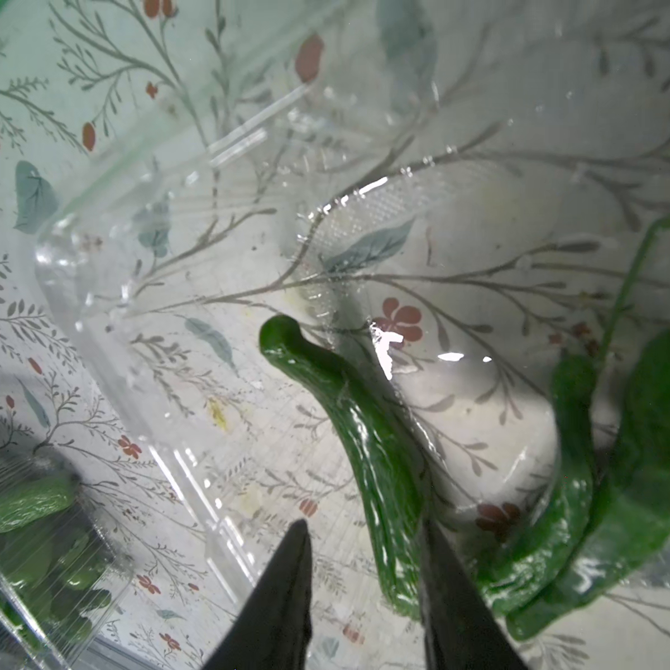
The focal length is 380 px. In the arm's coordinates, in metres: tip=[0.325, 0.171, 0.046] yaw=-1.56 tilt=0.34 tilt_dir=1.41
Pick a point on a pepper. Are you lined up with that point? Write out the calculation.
Pepper: at (379, 443)
Where the gripper would land: (394, 478)
Gap right in the image ≈ -0.006 m
Gap up in the image ≈ 0.010 m
Image right, in the arm's axes = (cos(yaw), sin(yaw)) = (cos(-1.56), sin(-1.56)) = (0.011, -1.000)
Image up, in the arm's axes = (-sin(yaw), cos(yaw)) = (1.000, 0.011)
Move = gap right × image right + gap up × image up = -0.006 × (0.011, -1.000) + 0.010 × (1.000, 0.011) = (0.010, 0.006) m
Goal = tip + move = (0.325, 0.171) + (0.010, 0.006) = (0.335, 0.177) m
Length of the move = √(0.010² + 0.006²) = 0.012 m
Lined up (within 0.02 m)? 0.012 < 0.02, so yes
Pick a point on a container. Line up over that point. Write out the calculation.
Container: at (420, 171)
Where the gripper would land: (394, 478)
Gap right in the image ≈ 0.000 m
Gap up in the image ≈ 0.081 m
Image right, in the arm's axes = (cos(yaw), sin(yaw)) = (cos(-1.56), sin(-1.56)) = (0.011, -1.000)
Image up, in the arm's axes = (-sin(yaw), cos(yaw)) = (1.000, 0.011)
Move = gap right × image right + gap up × image up = 0.000 × (0.011, -1.000) + 0.081 × (1.000, 0.011) = (0.081, 0.001) m
Goal = tip + move = (0.325, 0.171) + (0.081, 0.001) = (0.406, 0.172) m
Length of the move = √(0.081² + 0.001²) = 0.081 m
Lined up before moving (within 0.02 m)? 0.081 ≥ 0.02, so no
